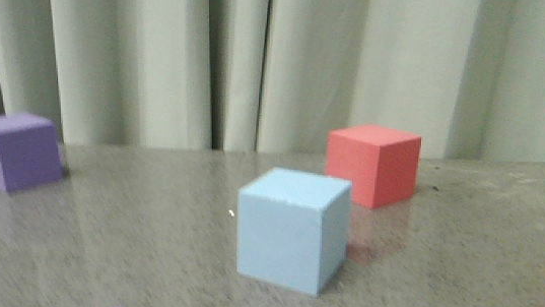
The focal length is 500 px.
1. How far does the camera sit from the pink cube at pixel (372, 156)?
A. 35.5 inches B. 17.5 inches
B. 17.5 inches
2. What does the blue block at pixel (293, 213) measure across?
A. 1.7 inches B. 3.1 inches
B. 3.1 inches
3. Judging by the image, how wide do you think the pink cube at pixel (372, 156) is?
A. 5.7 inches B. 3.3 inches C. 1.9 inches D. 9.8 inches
B. 3.3 inches
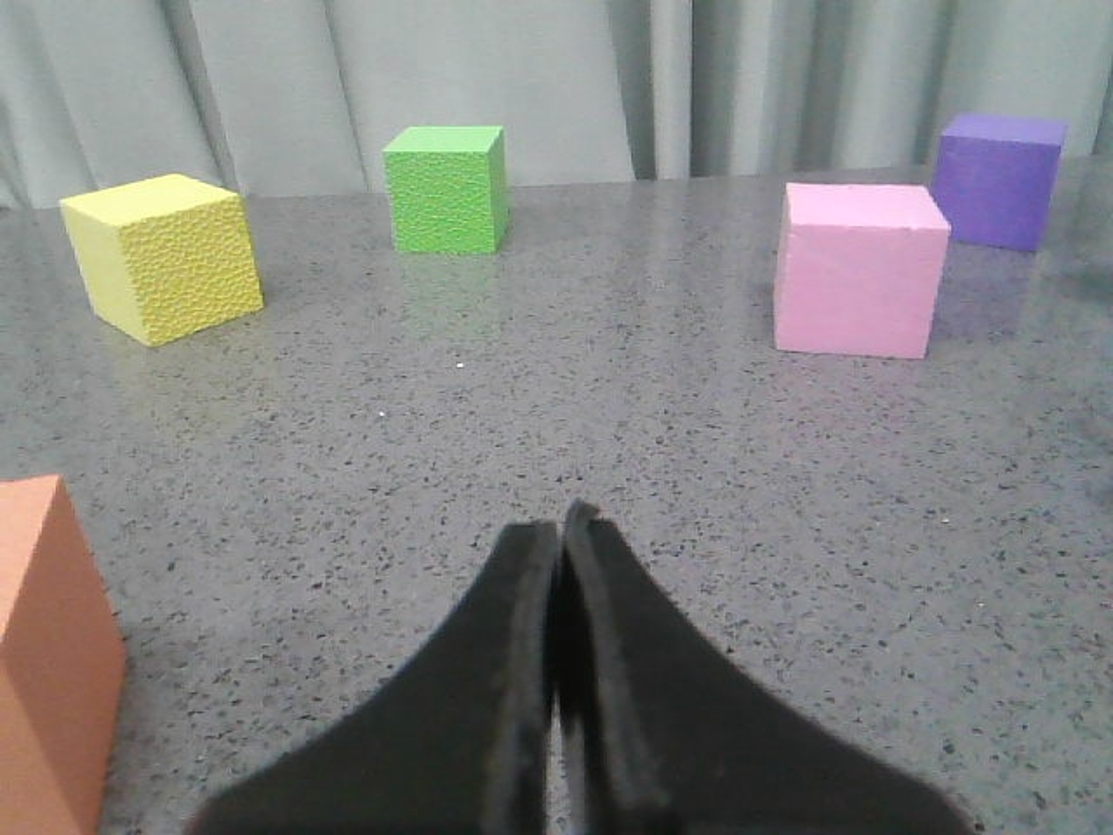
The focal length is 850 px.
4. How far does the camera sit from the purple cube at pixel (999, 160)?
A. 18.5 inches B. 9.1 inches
A. 18.5 inches
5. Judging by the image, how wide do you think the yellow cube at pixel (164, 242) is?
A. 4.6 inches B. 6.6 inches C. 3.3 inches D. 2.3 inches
C. 3.3 inches
